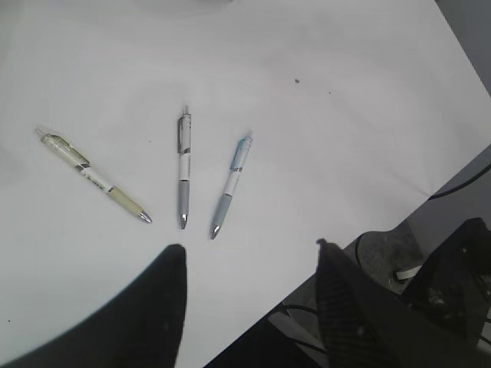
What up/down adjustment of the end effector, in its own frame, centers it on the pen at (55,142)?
Down 0.039 m
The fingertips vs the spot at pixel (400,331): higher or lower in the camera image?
Higher
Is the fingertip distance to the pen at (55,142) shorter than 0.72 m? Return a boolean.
True
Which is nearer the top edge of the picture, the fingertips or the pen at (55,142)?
The pen at (55,142)
